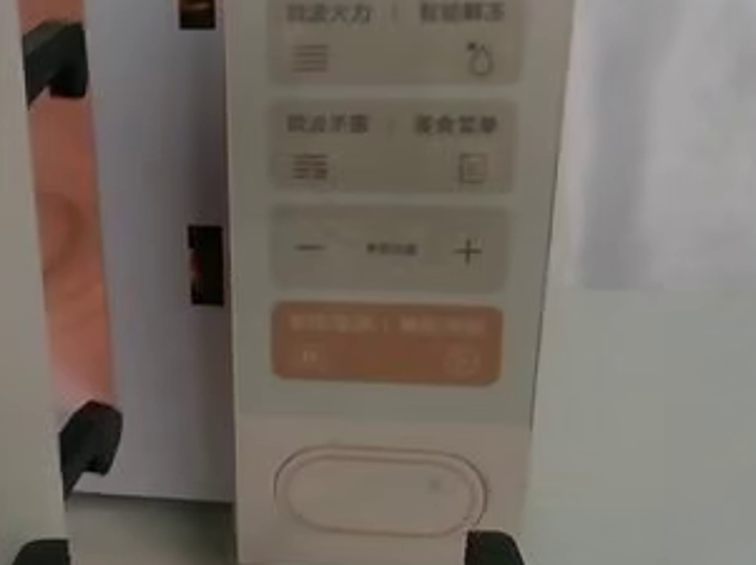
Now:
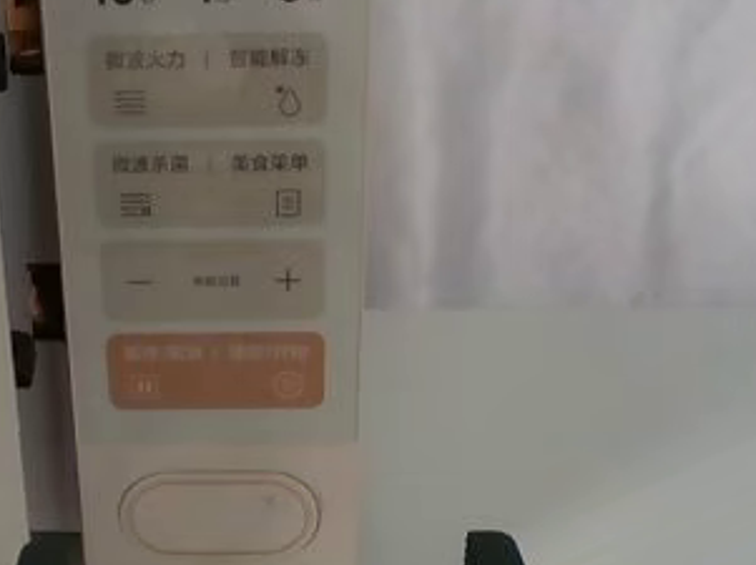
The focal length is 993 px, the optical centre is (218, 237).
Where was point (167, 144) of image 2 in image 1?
[347, 103]
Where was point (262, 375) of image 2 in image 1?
[434, 350]
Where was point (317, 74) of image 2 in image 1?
[513, 30]
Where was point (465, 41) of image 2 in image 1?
[629, 7]
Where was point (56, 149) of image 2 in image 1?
[230, 106]
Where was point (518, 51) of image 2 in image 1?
[687, 19]
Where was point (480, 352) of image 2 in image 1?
[640, 337]
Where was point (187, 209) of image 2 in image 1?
[364, 173]
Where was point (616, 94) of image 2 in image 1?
out of view
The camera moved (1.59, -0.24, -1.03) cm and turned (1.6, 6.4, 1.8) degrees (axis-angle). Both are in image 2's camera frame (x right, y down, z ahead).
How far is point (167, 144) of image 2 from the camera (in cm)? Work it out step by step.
Same point in image 1: (347, 103)
Lens distortion: small
Corrected for the turn = (347, 103) rotated by (-1.6, -6.4, -1.8) degrees = (231, 130)
Disparity in x = 231 - 167 = 64 px
Pixels from centre = 231 - 218 = 13 px
Depth = (focal length * move right - pixels from centre * move ahead) / disparity = (993 * 1.59 - 13 * (-1.03)) / 64 = (1578.87 - (-13.39)) / 64 = 1592.26 / 64 = 24.9 cm
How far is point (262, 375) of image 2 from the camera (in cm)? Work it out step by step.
Same point in image 1: (434, 350)
Lens distortion: small
Corrected for the turn = (434, 350) rotated by (-1.6, -6.4, -1.8) degrees = (324, 371)
Disparity in x = 324 - 262 = 62 px
Pixels from centre = 324 - 218 = 106 px
Depth = (focal length * move right - pixels from centre * move ahead) / disparity = (993 * 1.59 - 106 * (-1.03)) / 62 = (1578.87 - (-109.18)) / 62 = 1688.05 / 62 = 27.2 cm
